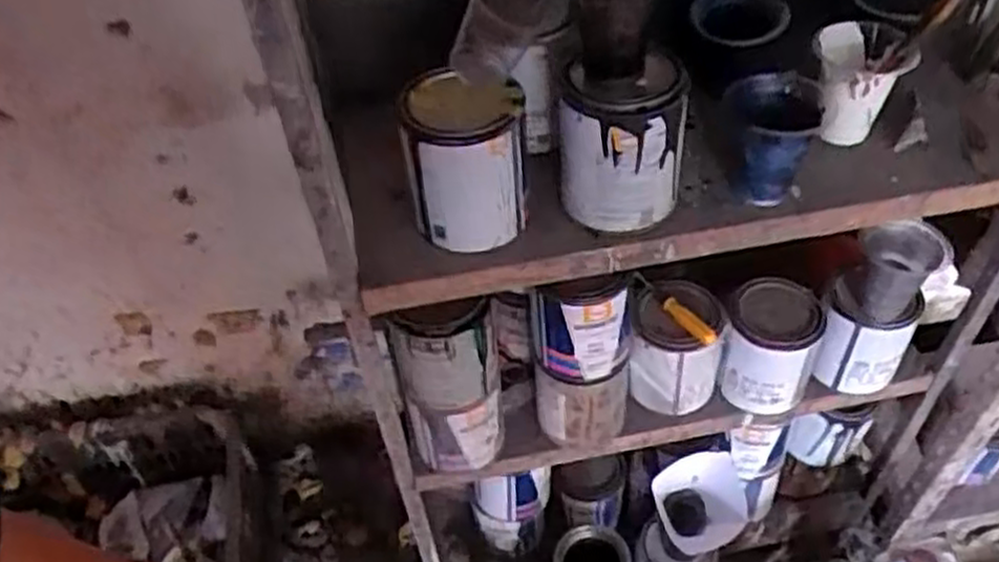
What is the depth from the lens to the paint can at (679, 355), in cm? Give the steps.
Edges: (677, 279), (677, 416)
Physical size across the line of sight ≈ 16.8 cm
Size in pixels = 416 − 279 = 137 px
Focal length ≈ 830 px
Depth = focal length × physical size ÷ size in pixels = 830 × 16.8 ÷ 137 = 101.8 cm
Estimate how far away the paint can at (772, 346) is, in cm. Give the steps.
Edges: (766, 276), (766, 416)
Physical size across the line of sight ≈ 16.9 cm
Size in pixels = 416 − 276 = 140 px
Depth = focal length × physical size ÷ size in pixels = 830 × 16.9 ÷ 140 = 100.2 cm
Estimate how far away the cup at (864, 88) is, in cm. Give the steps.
Edges: (853, 21), (853, 146)
Physical size across the line of sight ≈ 12.4 cm
Size in pixels = 146 − 21 = 125 px
Depth = focal length × physical size ÷ size in pixels = 830 × 12.4 ÷ 125 = 82.3 cm
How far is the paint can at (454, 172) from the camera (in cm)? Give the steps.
Edges: (454, 71), (454, 253)
Physical size across the line of sight ≈ 16.4 cm
Size in pixels = 253 − 71 = 182 px
Depth = focal length × physical size ÷ size in pixels = 830 × 16.4 ÷ 182 = 74.8 cm
